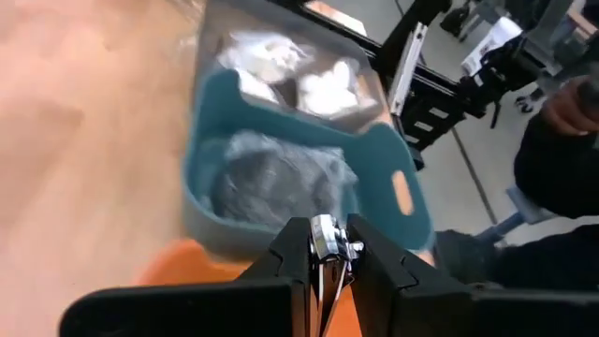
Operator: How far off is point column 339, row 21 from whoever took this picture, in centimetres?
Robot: about 56 centimetres
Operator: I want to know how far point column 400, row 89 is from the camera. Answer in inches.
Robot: about 19 inches
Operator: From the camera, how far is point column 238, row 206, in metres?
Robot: about 0.23 metres
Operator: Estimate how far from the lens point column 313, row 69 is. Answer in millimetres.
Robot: about 361 millimetres
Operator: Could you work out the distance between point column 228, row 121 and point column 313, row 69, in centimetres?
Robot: about 14 centimetres
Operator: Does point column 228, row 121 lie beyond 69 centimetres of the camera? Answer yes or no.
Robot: no
